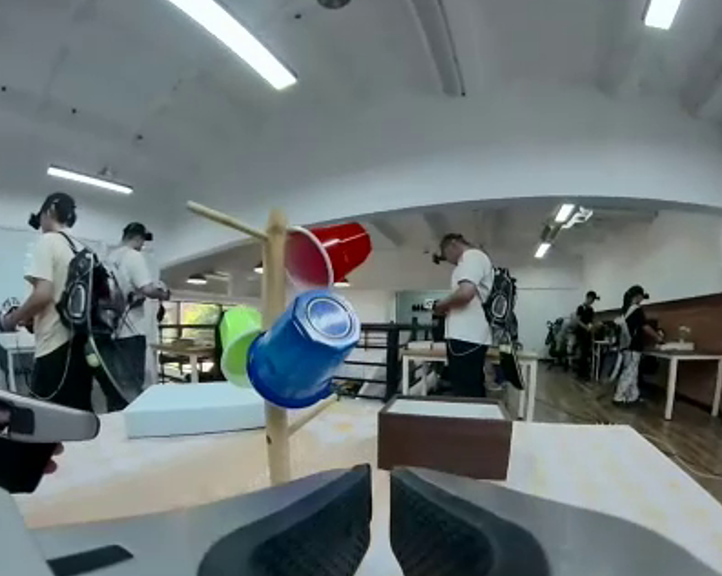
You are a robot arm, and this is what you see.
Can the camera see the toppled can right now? no
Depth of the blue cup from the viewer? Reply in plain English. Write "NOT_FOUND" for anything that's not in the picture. In camera coordinates, the blue cup has a depth of 0.17 meters.
